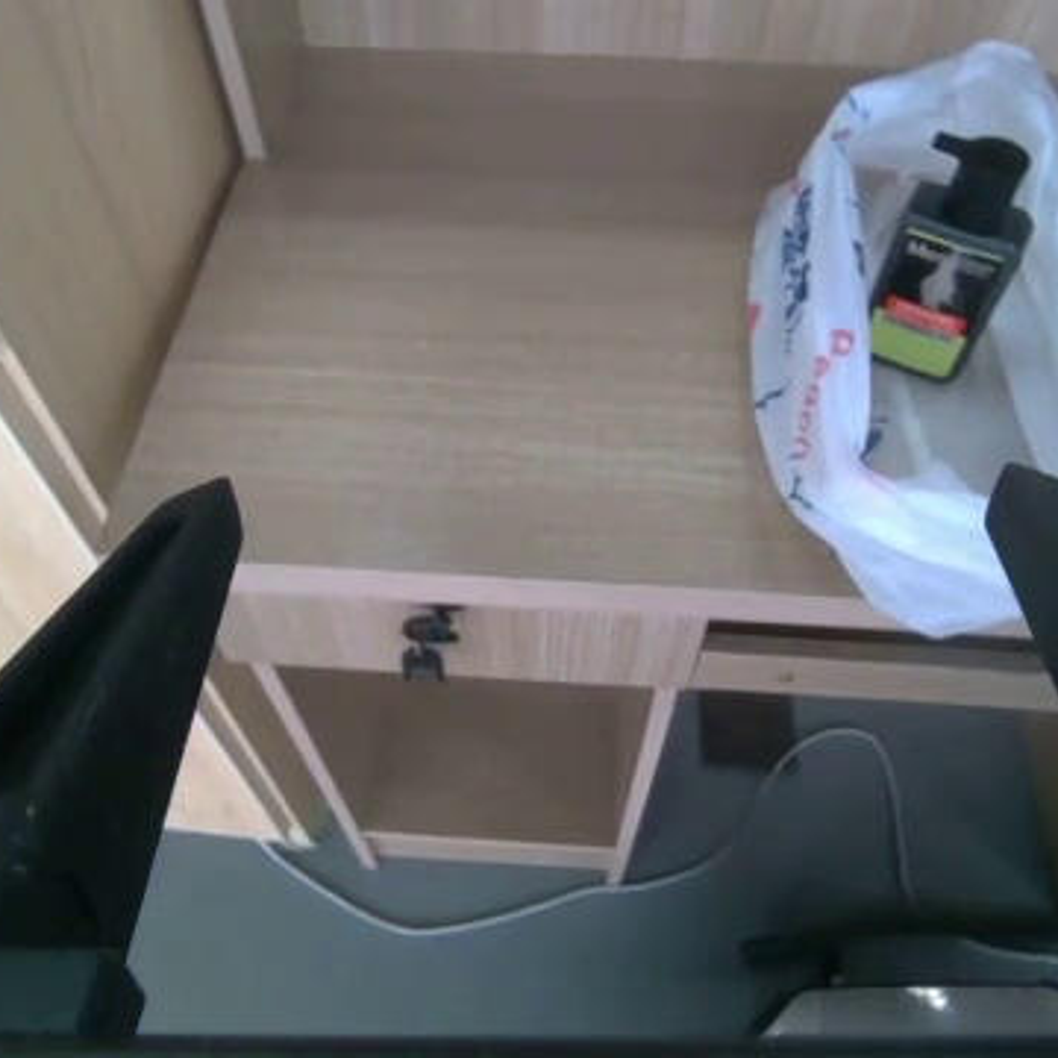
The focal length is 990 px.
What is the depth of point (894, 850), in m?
1.111
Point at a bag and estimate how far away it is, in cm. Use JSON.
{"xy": [889, 445], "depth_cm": 53.4}
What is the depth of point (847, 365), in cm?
43.8
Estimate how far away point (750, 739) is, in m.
1.184
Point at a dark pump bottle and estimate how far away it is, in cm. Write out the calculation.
Position in the image: (953, 251)
Edges: (904, 370), (1002, 140)
Size in pixels = √((1002 − 904)² + (370 − 140)²) = 250 px
Physical size ≈ 12.9 cm
Depth = focal length × physical size / size in pixels = 990 × 12.9 / 250 = 51.1 cm
